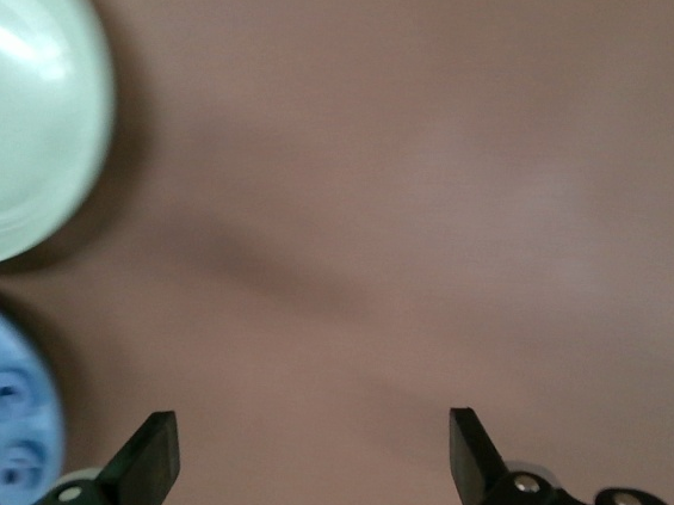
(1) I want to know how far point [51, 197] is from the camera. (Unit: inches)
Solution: Approximately 10.4 in.
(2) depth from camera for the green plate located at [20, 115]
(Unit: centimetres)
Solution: Depth: 26.0 cm.
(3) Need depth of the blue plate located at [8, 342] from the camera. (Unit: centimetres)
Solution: Looks like 28.1 cm.
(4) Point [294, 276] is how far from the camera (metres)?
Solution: Point [294, 276] sits about 0.277 m away.
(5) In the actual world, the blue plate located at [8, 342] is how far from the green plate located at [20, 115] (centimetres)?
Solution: 13.5 cm
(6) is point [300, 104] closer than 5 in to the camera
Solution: No
